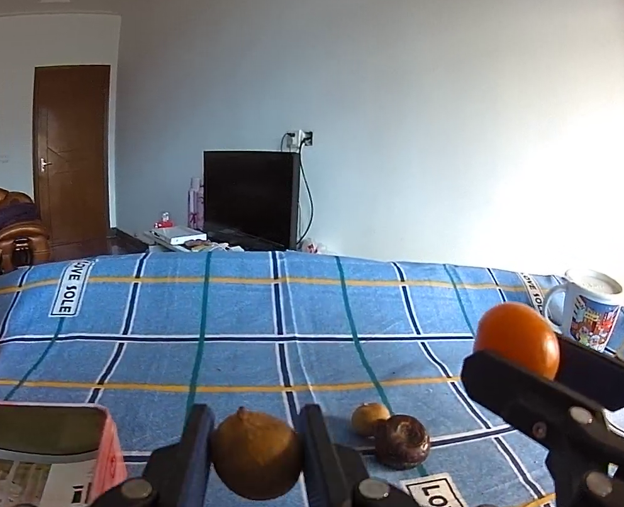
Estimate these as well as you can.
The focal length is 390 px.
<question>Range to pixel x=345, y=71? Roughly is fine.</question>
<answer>About 1.58 meters</answer>
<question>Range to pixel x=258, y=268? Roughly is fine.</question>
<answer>About 0.44 meters</answer>
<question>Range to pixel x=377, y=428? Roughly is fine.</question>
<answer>About 0.23 meters</answer>
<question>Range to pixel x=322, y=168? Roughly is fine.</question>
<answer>About 1.76 meters</answer>
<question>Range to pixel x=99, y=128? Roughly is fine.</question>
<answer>About 3.72 meters</answer>
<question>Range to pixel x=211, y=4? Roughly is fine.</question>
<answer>About 2.23 meters</answer>
